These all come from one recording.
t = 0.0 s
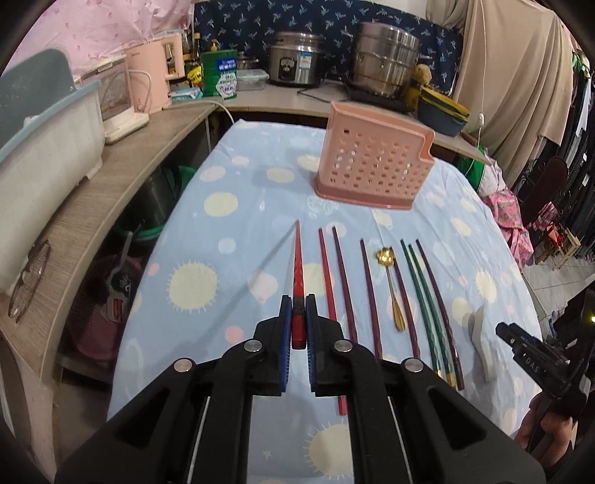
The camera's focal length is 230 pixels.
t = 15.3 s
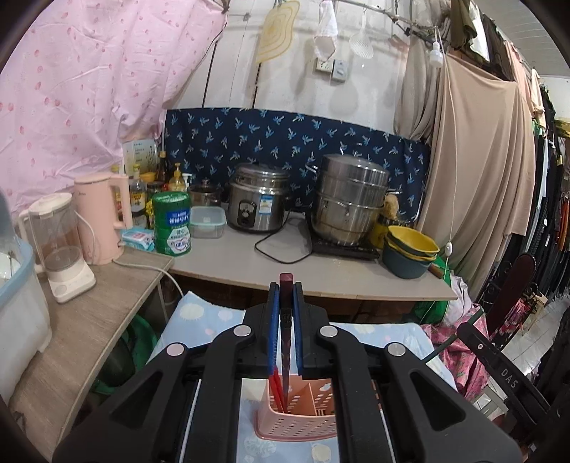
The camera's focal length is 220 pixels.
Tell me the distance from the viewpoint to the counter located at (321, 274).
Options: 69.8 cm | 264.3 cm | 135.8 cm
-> 69.8 cm
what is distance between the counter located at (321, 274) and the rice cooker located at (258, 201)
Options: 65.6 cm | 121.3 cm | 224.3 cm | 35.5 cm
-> 35.5 cm
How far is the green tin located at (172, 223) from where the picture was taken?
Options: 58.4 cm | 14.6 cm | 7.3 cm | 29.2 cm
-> 58.4 cm
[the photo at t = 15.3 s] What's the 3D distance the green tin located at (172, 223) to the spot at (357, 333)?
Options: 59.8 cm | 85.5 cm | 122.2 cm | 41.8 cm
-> 59.8 cm
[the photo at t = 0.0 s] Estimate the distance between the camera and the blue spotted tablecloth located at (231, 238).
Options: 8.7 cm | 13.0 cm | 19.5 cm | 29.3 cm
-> 29.3 cm
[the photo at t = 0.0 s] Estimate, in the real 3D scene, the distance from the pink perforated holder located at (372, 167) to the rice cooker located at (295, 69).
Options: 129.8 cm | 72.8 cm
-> 72.8 cm
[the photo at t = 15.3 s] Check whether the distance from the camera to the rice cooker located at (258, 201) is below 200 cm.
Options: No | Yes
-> Yes
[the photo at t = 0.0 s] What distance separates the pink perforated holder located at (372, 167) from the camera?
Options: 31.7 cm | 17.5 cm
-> 31.7 cm
